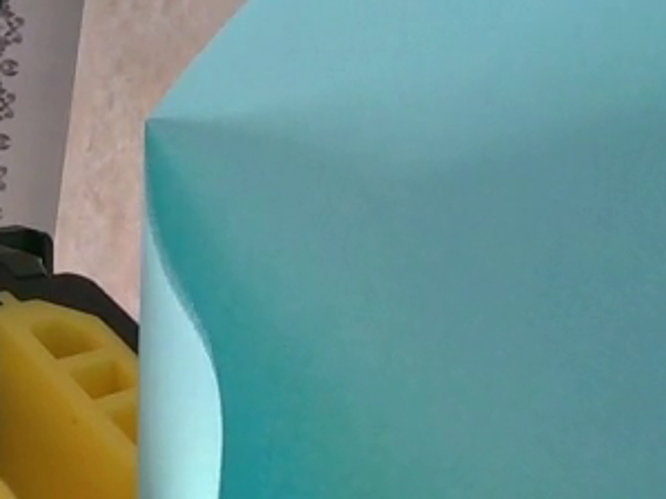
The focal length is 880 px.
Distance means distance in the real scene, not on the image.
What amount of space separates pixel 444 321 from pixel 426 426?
14 mm

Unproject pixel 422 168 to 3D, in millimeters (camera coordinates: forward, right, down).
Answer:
(121, 11, -11)

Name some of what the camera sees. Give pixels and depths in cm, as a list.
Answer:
- paper (546,284): 12.3 cm

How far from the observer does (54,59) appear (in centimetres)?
69.1

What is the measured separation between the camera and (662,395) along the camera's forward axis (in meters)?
0.126

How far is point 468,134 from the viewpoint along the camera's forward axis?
0.122m

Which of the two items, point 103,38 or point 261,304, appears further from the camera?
point 103,38

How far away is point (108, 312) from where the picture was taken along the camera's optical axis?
6.10 inches

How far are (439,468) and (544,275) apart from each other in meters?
0.030

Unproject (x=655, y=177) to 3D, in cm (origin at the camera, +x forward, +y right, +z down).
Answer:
(12.6, 4.3, -0.9)

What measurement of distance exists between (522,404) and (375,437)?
0.068 ft

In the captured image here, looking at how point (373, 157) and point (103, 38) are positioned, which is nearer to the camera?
point (373, 157)

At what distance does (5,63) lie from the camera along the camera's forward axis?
0.679m

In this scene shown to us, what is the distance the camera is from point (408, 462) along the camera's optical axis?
11.7 centimetres

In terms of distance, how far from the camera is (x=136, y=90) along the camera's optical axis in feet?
1.714

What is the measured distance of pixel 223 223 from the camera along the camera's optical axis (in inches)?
4.63

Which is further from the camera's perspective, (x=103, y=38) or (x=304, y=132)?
(x=103, y=38)
